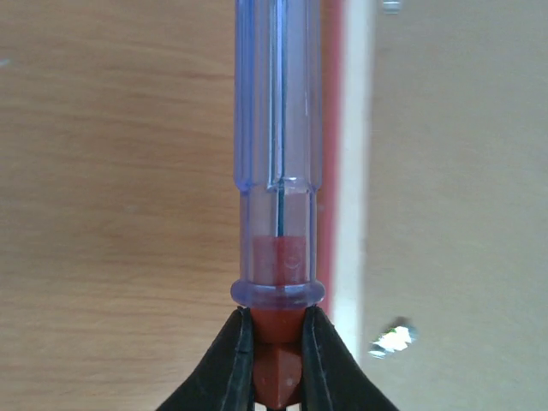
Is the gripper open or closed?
Closed on an object
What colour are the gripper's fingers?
The gripper's fingers are black.
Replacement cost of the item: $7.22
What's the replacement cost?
$7.22
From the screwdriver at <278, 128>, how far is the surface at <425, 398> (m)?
0.165
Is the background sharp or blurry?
Blurry
